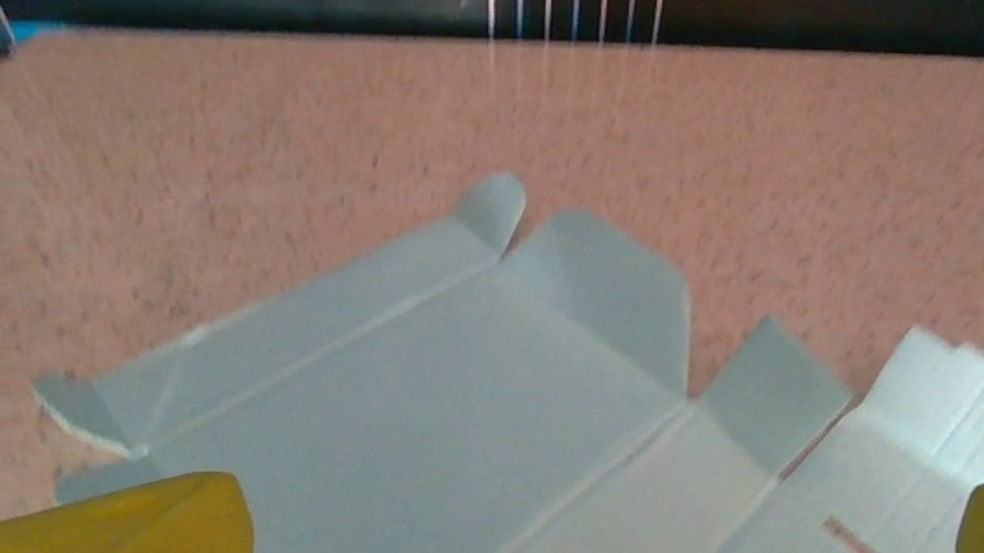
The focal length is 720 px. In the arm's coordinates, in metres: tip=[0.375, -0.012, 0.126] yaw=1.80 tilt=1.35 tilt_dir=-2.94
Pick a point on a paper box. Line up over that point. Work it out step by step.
Paper box: pixel (535, 479)
Going straight down, the gripper lands: below the image
Offset right in the image: about -0.010 m
Offset up in the image: about 0.079 m
Image right, in the arm's axes = (cos(yaw), sin(yaw)) = (cos(1.80), sin(1.80)) = (-0.227, 0.974)
Image up, in the arm's axes = (-sin(yaw), cos(yaw)) = (-0.974, -0.227)
Move = offset right * image right + offset up * image up = -0.010 * (-0.227, 0.974) + 0.079 * (-0.974, -0.227) = (-0.075, -0.028) m
Goal = tip + move = (0.375, -0.012) + (-0.075, -0.028) = (0.300, -0.040) m
Distance to move = sqrt((-0.075)^2 + (-0.028)^2) = 0.080 m
Lined up before the move (within 0.02 m)? 0.080 >= 0.02, so no
